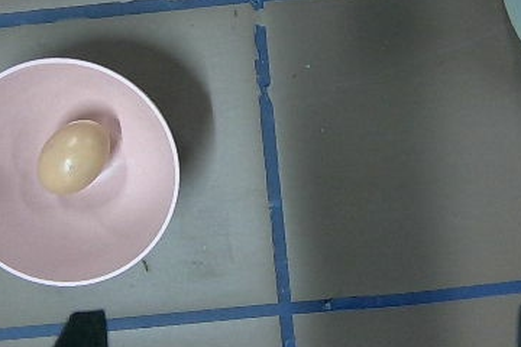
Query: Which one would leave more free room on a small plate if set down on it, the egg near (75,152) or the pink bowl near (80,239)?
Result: the egg
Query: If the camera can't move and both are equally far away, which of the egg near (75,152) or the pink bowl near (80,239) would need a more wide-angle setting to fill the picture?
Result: the pink bowl
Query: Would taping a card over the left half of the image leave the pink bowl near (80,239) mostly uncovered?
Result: no
